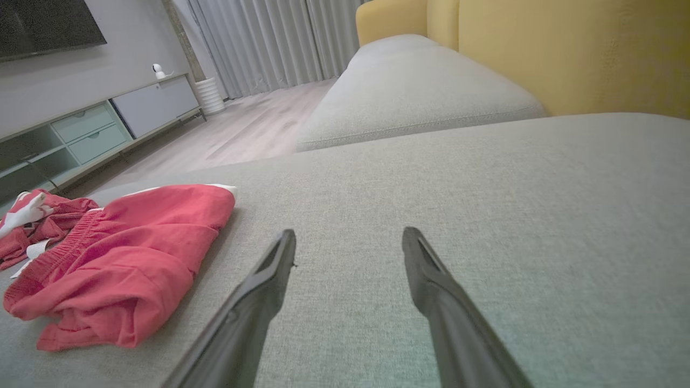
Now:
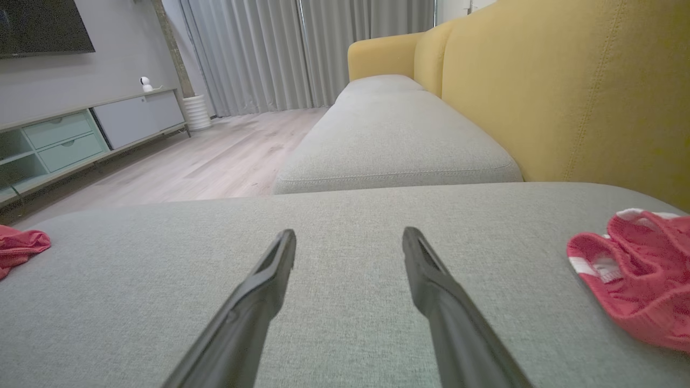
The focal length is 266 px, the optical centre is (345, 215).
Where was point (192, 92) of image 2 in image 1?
[203, 76]
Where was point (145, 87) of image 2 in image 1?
[158, 74]
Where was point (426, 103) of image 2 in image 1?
[443, 56]
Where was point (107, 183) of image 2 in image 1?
[134, 171]
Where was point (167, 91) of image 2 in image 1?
[179, 77]
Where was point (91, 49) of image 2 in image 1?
[103, 41]
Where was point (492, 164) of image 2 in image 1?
[515, 106]
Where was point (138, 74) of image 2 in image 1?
[150, 61]
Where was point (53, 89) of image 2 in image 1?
[73, 84]
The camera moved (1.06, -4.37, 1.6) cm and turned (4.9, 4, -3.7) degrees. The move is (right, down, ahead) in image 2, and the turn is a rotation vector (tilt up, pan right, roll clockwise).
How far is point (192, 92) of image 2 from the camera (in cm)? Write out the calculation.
Same point in image 1: (203, 76)
Lens distortion: small
With the camera's turn undone = (203, 76) rotated by (-4.9, -4, 3.7) degrees = (194, 90)
Shift in x = 194 - 192 = 2 px, too small to triangulate
Depth by eye ≈ 300.4 cm
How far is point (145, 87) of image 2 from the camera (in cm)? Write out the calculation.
Same point in image 1: (158, 74)
Lens distortion: small
With the camera's turn undone = (158, 74) rotated by (-4.9, -4, 3.7) degrees = (147, 83)
Shift in y = 83 - 87 = -4 px, too small to triangulate
Depth by eye ≈ 239.4 cm
